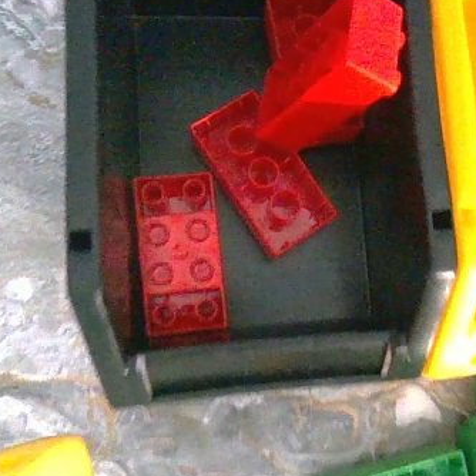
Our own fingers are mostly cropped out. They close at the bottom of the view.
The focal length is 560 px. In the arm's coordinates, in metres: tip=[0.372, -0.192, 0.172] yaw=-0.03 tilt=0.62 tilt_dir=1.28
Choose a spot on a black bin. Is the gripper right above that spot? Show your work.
Black bin: at (99, 198)
Going straight down, the gripper lands at: (266, 396)
Error right in the image ≈ -0.055 m
Error up in the image ≈ 0.063 m
Image right, in the arm's axes = (cos(yaw), sin(yaw)) = (cos(-0.03), sin(-0.03)) = (1.000, -0.030)
Image up, in the arm's axes = (-sin(yaw), cos(yaw)) = (0.030, 1.000)
Move = error right × image right + error up × image up = -0.055 × (1.000, -0.030) + 0.063 × (0.030, 1.000) = (-0.053, 0.065) m
Goal = tip + move = (0.372, -0.192) + (-0.053, 0.065) = (0.319, -0.127) m
Distance to move = √((-0.053)² + 0.065²) = 0.084 m
Lined up (within 0.02 m)? 0.084 ≥ 0.02, so no
